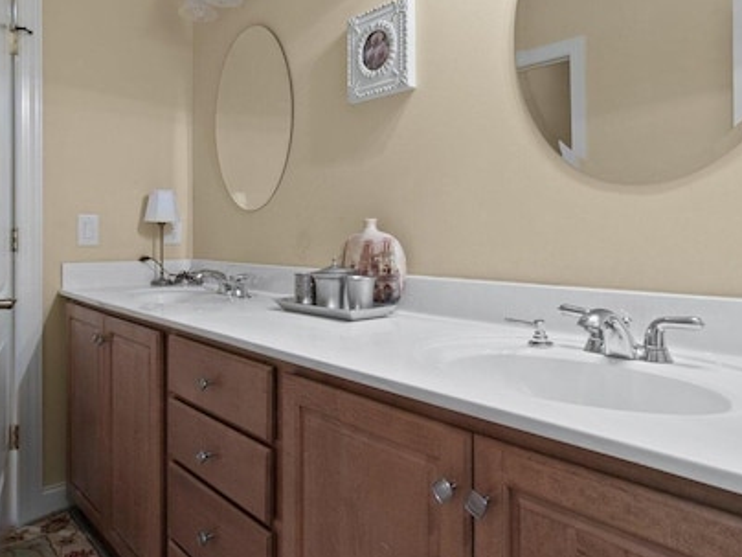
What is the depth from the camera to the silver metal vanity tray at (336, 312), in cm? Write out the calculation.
Edge pixels: (277, 305), (392, 314)
Physical span across the line of sight ≈ 29.2 cm
Span in the image = √((392 - 277)² + (314 - 305)²) = 115 px
Focal length ≈ 550 px
Depth = focal length · physical span / span in the image = 550 · 29.2 / 115 = 139.7 cm
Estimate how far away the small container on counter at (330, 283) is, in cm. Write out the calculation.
Edge pixels: (333, 262), (333, 309)
Physical span across the line of sight ≈ 12.5 cm
Span in the image = 309 - 262 = 47 px
Depth = focal length · physical span / span in the image = 550 · 12.5 / 47 = 146.3 cm
